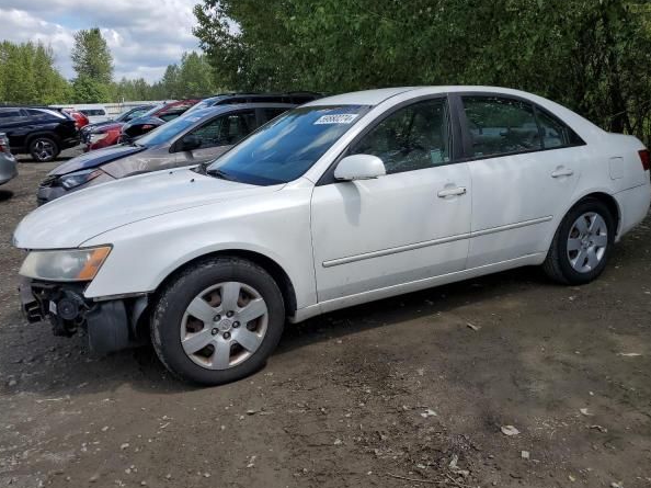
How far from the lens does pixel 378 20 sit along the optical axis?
7.50 meters

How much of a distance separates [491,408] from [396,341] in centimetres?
98

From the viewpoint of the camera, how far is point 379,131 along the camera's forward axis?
3992mm

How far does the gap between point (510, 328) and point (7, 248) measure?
579 cm

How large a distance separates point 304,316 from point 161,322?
34.9 inches

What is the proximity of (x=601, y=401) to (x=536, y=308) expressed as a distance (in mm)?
1352

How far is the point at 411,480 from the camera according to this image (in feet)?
8.63

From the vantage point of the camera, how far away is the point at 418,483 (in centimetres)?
261

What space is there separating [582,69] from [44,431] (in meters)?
8.56

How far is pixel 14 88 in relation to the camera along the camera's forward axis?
70575mm

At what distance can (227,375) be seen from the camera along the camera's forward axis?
11.5 ft

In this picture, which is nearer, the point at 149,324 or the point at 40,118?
the point at 149,324

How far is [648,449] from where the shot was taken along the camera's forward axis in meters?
2.76

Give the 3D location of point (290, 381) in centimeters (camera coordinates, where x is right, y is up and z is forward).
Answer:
(-20, -80, 357)

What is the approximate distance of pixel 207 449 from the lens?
2.93 meters

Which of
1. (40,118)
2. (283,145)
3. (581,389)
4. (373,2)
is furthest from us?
(40,118)

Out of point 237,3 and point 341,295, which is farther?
point 237,3

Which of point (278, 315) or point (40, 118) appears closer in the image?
point (278, 315)

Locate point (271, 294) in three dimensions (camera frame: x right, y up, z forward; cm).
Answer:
(-31, -29, 355)

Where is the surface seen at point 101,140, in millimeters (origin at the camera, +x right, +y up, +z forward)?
(-5001, 2299, 13619)

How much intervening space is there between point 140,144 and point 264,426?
5722 millimetres

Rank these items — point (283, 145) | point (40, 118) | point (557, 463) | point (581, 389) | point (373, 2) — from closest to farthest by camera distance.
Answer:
point (557, 463), point (581, 389), point (283, 145), point (373, 2), point (40, 118)

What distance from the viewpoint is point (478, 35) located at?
24.2 ft
